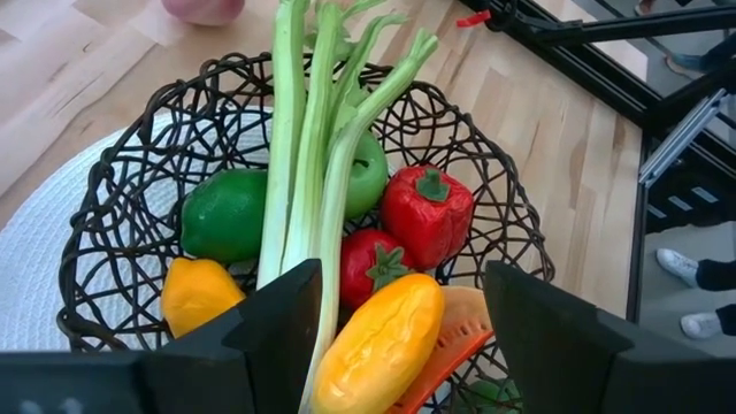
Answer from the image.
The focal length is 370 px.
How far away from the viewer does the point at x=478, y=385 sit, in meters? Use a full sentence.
The estimated depth of the point at x=478, y=385 from the camera is 0.315 m.
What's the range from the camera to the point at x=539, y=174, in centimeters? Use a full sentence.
The point at x=539, y=174 has a depth from the camera of 46.2 cm.
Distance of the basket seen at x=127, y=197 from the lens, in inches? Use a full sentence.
From the viewpoint of this photo, the basket seen at x=127, y=197 is 8.7 in away.
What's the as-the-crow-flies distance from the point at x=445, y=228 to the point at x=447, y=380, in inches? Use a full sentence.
The estimated distance from the point at x=447, y=380 to the point at x=445, y=228 is 4.9 in.
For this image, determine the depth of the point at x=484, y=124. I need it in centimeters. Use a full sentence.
From where the picture was taken, the point at x=484, y=124 is about 45.7 cm away.
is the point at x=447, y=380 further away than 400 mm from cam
No.
